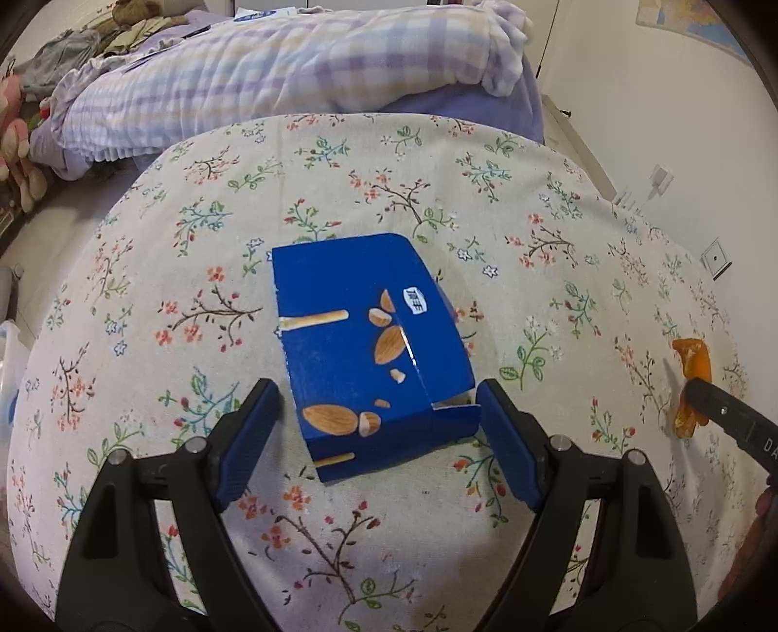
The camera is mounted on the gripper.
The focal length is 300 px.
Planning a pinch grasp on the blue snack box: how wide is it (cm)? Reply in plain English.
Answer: 7.0 centimetres, roughly.
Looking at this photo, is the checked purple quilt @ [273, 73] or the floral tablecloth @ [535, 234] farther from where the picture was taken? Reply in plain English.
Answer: My answer is the checked purple quilt.
